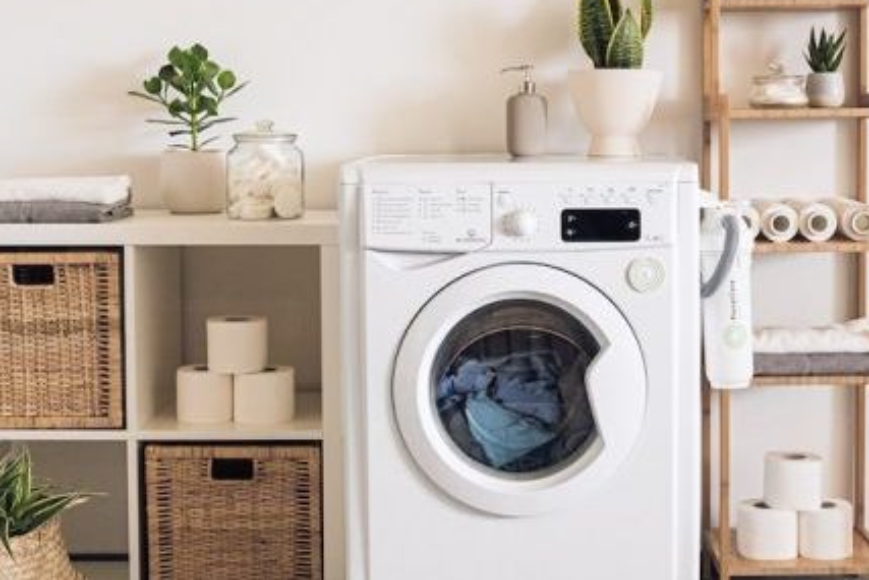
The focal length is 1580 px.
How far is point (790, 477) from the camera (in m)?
3.033
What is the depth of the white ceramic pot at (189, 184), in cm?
311.3
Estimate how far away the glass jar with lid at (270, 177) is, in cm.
294.5
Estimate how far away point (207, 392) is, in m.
2.912
